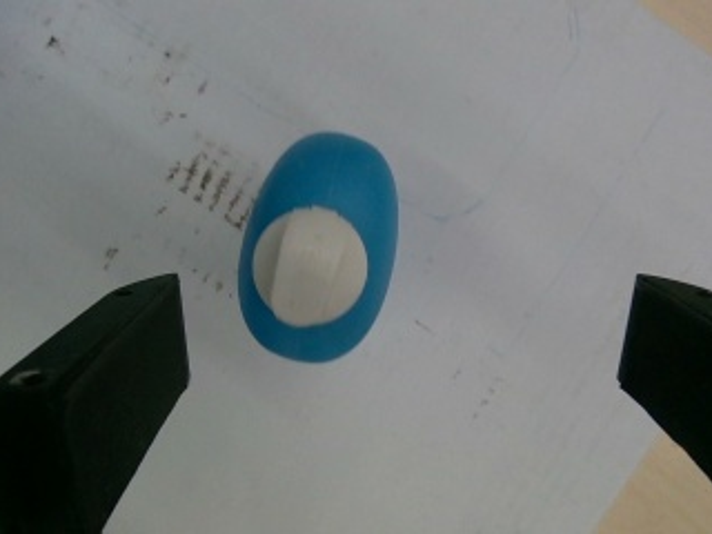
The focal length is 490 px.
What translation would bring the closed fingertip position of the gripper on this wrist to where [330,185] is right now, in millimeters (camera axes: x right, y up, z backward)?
(-17, 33, -44)

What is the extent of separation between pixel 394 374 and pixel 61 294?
0.756 feet

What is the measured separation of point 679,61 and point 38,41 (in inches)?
17.13

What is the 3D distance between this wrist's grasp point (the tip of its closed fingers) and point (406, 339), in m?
0.223

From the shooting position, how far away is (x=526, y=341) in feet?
1.088

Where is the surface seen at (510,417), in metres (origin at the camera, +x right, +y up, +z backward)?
(0.107, -0.104, -0.332)

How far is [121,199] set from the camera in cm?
32.2

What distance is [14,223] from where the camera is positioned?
1.052 feet

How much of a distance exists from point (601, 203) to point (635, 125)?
0.059 meters

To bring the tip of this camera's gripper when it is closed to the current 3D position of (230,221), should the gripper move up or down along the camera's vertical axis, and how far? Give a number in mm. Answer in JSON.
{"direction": "up", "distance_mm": 37}

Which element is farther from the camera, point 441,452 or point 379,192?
point 441,452

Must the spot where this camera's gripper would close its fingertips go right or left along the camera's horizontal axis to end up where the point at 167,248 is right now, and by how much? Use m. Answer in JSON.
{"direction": "left", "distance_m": 0.135}

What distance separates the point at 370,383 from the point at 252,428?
85mm

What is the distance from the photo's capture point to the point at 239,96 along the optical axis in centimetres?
32.3

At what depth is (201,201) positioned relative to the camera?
32.4 centimetres

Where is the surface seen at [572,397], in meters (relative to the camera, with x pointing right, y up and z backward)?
(0.150, -0.090, -0.333)

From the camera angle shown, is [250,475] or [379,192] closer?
[379,192]

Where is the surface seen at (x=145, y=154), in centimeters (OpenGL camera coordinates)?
(-14.0, 7.5, -32.2)

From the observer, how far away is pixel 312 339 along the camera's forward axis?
160mm

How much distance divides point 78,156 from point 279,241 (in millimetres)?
256

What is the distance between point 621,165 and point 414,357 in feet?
0.638

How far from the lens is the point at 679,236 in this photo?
33.4cm

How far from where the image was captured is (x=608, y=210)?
0.332m

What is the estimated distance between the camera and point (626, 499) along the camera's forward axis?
1.112 feet

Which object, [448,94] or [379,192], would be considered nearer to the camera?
[379,192]
